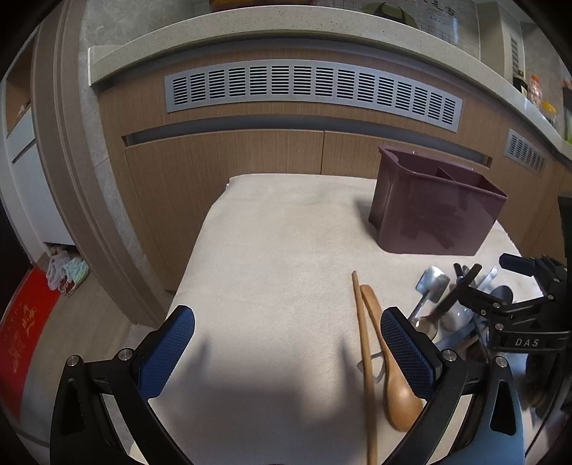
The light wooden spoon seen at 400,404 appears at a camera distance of 11.2 cm.
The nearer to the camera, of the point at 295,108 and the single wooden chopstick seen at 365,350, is the single wooden chopstick seen at 365,350.
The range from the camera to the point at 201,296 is 19.8 cm.
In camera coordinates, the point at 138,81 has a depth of 27.2 cm.
